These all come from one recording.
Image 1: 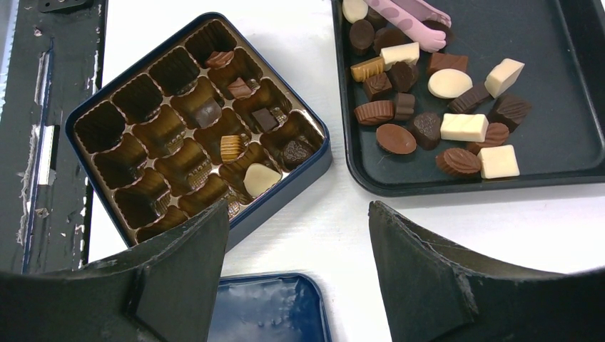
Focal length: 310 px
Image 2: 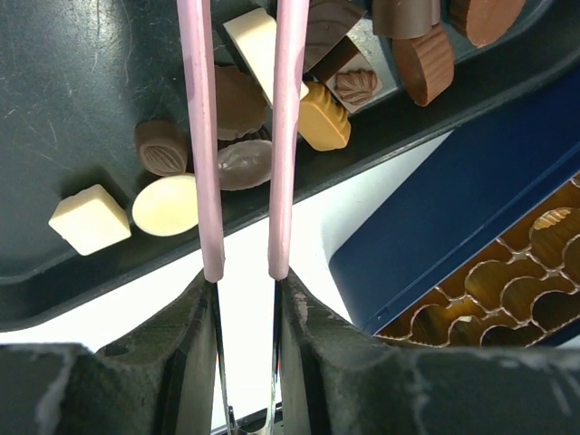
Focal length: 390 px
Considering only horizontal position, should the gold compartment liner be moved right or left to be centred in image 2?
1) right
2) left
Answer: 2
